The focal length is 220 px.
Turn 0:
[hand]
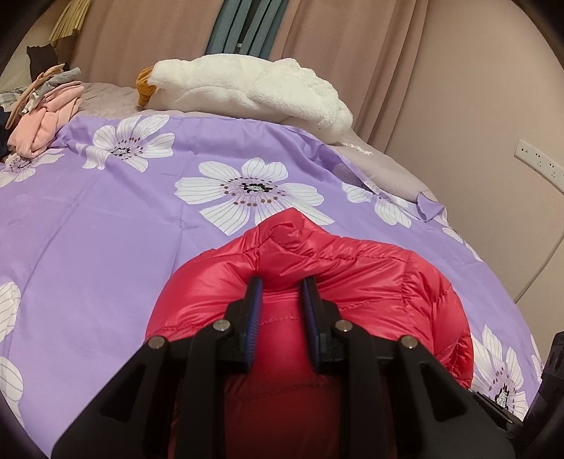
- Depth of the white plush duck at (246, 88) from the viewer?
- 0.382 m.
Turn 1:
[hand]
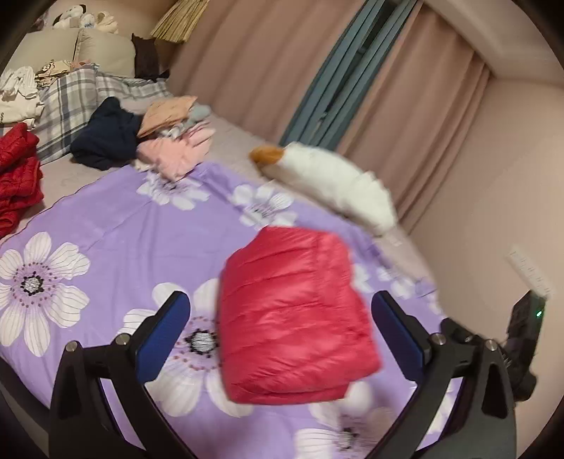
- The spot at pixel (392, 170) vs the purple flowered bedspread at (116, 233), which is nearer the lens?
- The purple flowered bedspread at (116, 233).
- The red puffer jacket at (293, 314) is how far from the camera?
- 0.259 m.
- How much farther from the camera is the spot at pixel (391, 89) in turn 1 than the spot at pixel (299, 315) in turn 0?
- 0.978 m.
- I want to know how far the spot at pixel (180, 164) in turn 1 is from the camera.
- 0.590 m.
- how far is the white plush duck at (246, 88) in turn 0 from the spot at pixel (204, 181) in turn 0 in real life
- 0.239 m.
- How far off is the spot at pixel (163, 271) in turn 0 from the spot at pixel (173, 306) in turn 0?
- 0.081 m.
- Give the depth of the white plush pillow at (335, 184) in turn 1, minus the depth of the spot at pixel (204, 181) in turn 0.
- 0.437 m.
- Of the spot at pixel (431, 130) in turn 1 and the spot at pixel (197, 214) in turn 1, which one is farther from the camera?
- The spot at pixel (431, 130) in turn 1.
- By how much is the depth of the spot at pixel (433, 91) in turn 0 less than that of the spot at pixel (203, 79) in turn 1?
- 0.234 m.
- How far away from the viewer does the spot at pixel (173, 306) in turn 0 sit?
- 0.094 m.
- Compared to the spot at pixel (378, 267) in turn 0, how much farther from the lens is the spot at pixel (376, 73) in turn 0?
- 0.851 m.
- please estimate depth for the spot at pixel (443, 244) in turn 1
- 1.241 m.
